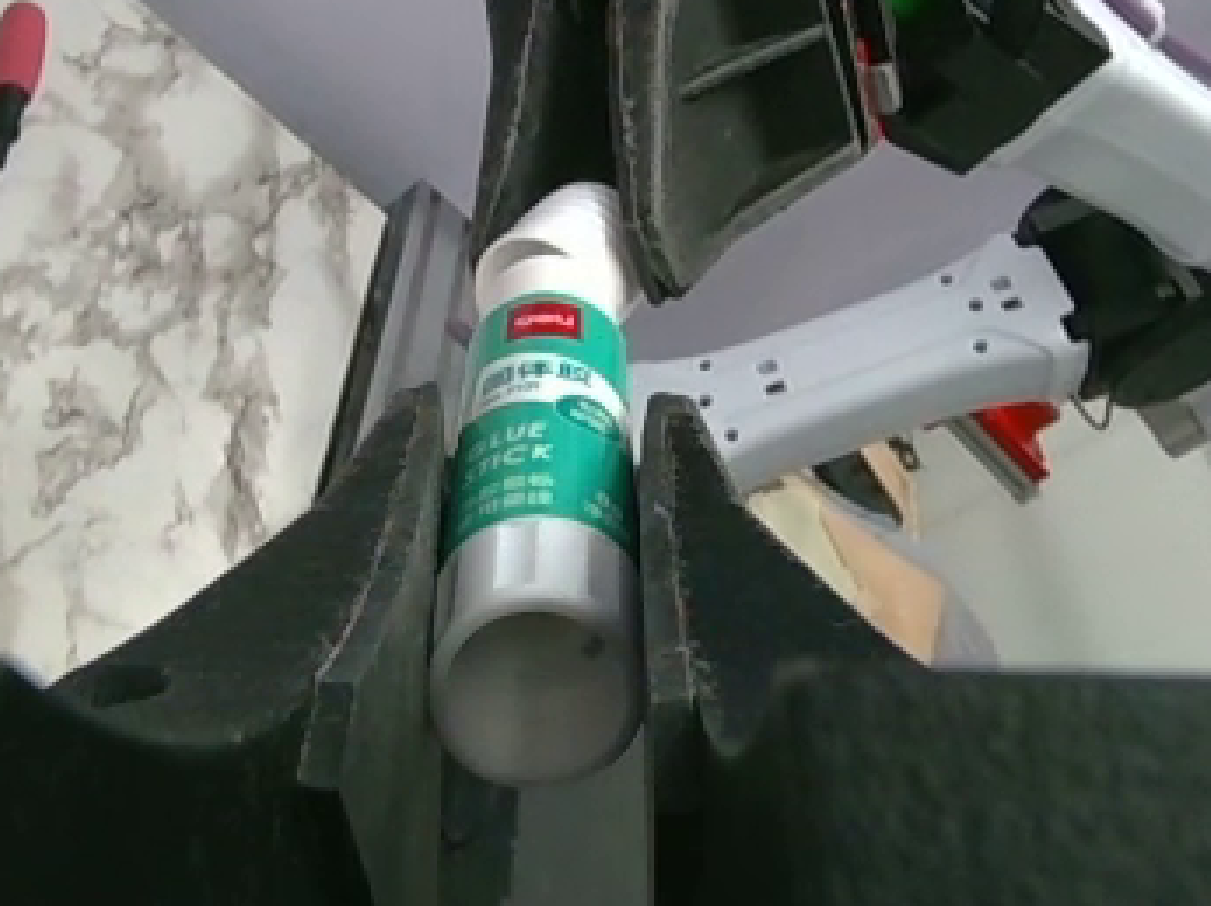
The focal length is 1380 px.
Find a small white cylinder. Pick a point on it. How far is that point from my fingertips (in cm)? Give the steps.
Where the fingertips would meet: at (554, 425), depth ≈ 14.9 cm
Small white cylinder: at (540, 610), depth ≈ 8.8 cm
Forward = object depth − fingertip depth = 8.8 − 14.9 = -6.1 cm
Right of the fingertips ≈ 0.2 cm
Down from the fingertips ≈ 0.4 cm
Total distance = √(forward² + right² + down²) = √((-6.1)² + 0.2² + 0.4²) = 6.1 cm
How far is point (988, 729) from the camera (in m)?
0.033
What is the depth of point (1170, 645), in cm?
254.3
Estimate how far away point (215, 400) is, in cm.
62.3
